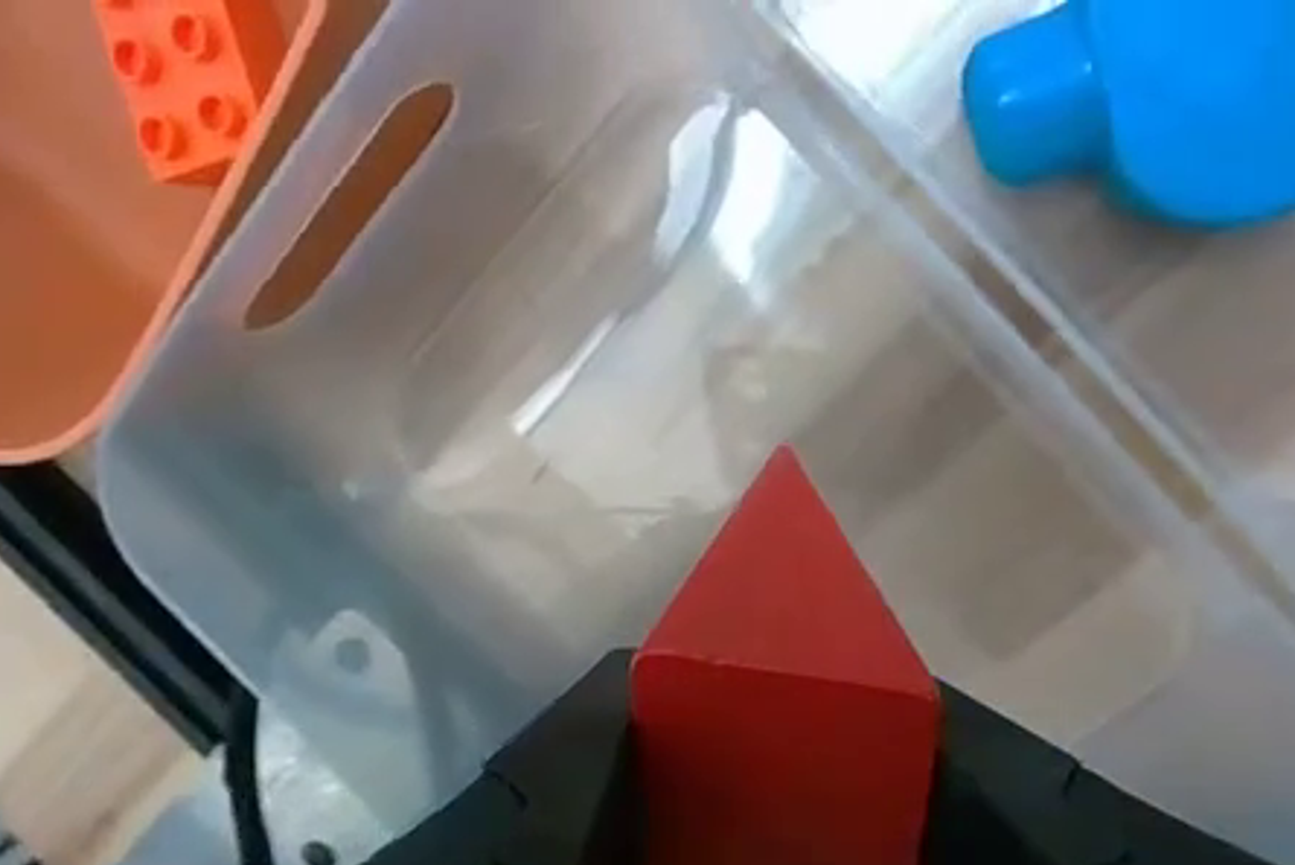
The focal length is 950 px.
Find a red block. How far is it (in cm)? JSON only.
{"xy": [781, 726], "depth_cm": 7.9}
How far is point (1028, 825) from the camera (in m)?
0.07
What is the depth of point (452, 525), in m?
0.25
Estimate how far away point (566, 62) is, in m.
0.21
